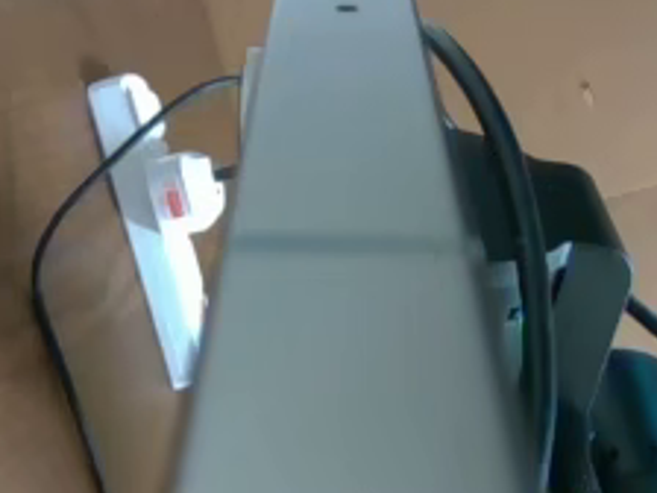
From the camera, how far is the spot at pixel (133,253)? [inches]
About 24.3 in.
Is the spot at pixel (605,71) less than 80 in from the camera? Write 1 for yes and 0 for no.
1
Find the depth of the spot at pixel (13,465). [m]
About 0.413 m.
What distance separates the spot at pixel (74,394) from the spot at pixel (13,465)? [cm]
About 6.8 cm.
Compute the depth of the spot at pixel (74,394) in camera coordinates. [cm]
About 47.8 cm.
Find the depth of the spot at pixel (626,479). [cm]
About 25.3 cm.
